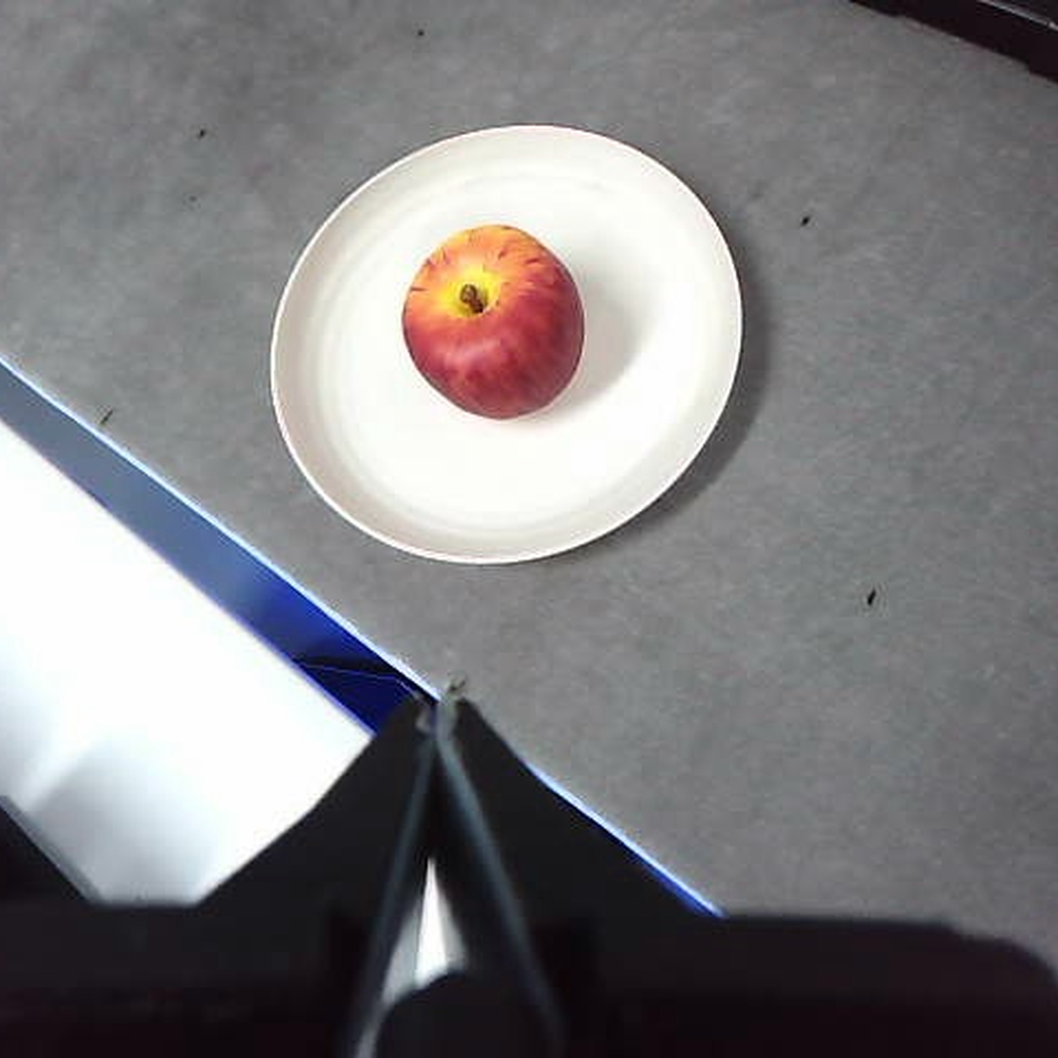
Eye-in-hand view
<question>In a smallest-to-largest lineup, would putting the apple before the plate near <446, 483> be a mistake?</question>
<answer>no</answer>
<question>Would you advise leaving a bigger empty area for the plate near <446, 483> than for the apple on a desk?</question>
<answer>yes</answer>
